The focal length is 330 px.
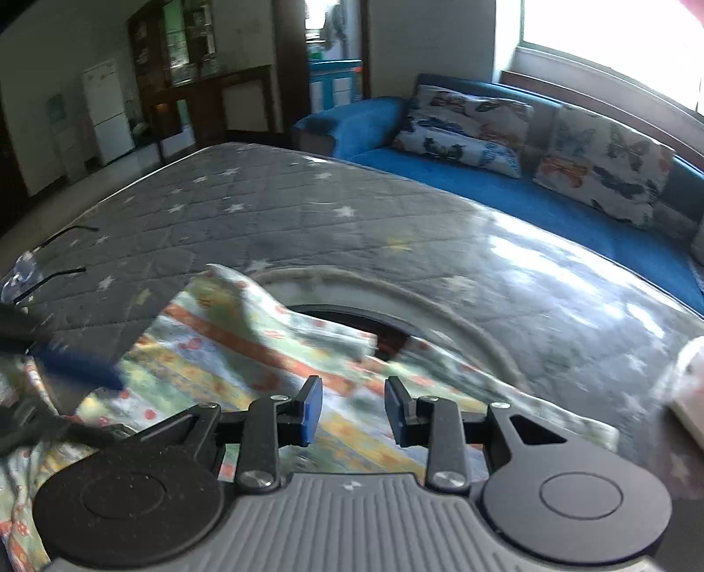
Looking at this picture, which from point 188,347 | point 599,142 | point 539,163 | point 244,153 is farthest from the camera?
point 539,163

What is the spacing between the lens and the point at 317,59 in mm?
2807

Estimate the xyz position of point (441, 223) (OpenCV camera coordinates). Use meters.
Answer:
(0.094, -0.085, 0.329)

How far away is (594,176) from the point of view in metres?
1.062

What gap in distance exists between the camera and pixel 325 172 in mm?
435

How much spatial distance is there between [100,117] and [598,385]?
4.772 m

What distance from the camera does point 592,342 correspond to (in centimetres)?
21.1

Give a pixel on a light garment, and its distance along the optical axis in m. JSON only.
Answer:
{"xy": [211, 352], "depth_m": 0.217}

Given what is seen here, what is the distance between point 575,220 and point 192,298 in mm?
1275

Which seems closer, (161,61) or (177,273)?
(177,273)

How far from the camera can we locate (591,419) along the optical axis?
161 mm

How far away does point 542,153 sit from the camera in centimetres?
123.2

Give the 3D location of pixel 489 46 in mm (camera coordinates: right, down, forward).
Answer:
(719, -1348, 1194)

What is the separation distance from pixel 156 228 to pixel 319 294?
10.13 inches

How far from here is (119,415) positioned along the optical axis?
6.77 inches

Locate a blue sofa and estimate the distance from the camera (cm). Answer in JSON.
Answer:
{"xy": [484, 188], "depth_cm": 113.0}

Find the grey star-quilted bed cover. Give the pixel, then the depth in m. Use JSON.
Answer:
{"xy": [273, 210], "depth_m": 0.360}

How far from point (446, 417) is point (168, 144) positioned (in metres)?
4.188

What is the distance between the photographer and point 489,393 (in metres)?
0.188

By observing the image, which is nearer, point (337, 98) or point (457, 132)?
point (457, 132)

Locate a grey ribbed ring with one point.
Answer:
[396, 290]
